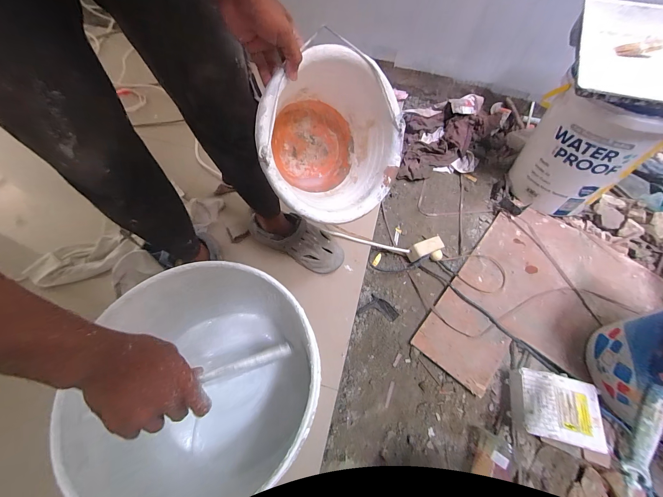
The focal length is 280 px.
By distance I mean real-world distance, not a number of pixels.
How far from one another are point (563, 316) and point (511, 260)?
194 millimetres

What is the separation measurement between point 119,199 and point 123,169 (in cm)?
4.9

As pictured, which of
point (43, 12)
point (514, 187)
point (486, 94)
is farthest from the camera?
point (486, 94)

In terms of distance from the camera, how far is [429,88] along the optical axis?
3.739 ft

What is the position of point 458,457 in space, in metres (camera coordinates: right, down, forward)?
(0.281, 0.463, 0.617)

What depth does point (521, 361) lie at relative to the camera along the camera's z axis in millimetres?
727

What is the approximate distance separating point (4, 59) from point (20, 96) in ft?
0.12

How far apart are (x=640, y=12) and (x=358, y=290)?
1.09 meters

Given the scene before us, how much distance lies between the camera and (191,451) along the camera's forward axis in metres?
0.47

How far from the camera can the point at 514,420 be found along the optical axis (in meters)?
0.63

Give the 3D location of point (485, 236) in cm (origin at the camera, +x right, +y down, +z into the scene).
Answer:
(49.6, -3.9, 89.7)

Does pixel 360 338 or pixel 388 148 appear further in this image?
pixel 360 338

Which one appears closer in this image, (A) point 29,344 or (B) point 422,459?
(A) point 29,344

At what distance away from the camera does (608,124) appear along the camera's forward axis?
73.8 centimetres

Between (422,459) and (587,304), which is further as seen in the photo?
(587,304)

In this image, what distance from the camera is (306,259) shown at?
0.73 m

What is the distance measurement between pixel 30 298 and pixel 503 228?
3.506 ft

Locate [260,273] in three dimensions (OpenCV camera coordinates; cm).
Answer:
(-10.1, 3.7, 40.0)

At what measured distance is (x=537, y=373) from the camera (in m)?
0.64

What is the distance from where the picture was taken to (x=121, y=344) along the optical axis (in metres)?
0.26

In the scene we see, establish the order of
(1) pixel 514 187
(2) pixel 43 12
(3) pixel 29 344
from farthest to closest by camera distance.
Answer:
(1) pixel 514 187 → (2) pixel 43 12 → (3) pixel 29 344

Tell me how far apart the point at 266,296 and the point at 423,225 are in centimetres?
58.4

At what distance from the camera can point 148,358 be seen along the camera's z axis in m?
0.28
